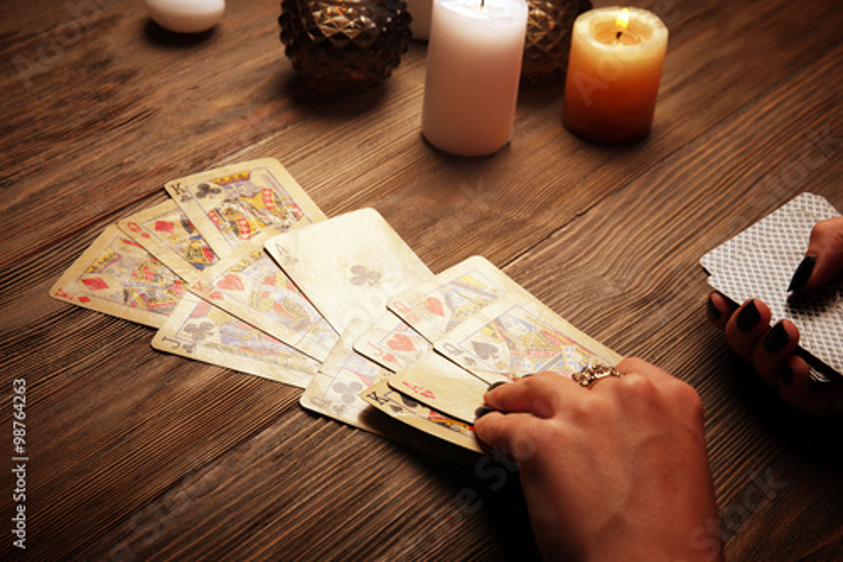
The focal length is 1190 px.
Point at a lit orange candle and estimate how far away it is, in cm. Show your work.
Location: (614, 75)
Edges: (601, 140), (628, 9)
Size in the image = sqrt((628 - 601)**2 + (140 - 9)**2) = 134 px
Real size ~ 7.3 cm
Depth = focal length * real size / size in the image = 1190 * 7.3 / 134 = 64.8 cm
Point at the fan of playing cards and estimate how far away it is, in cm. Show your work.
Location: (319, 301)
Edges: (96, 240), (612, 362)
Size in the image = sqrt((612 - 96)**2 + (362 - 240)**2) = 530 px
Real size ~ 24.6 cm
Depth = focal length * real size / size in the image = 1190 * 24.6 / 530 = 55.2 cm
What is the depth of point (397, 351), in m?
0.532
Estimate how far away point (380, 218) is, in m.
0.597
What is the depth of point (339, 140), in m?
0.652
